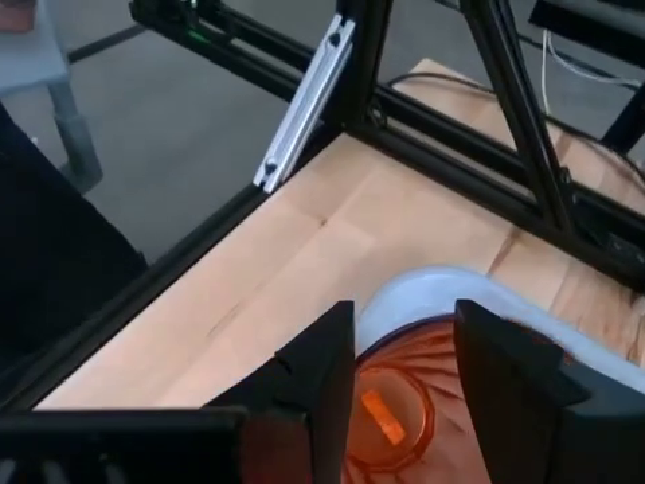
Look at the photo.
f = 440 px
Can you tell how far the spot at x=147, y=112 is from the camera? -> 1.472 m
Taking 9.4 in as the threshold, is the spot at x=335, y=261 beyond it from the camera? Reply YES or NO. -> YES
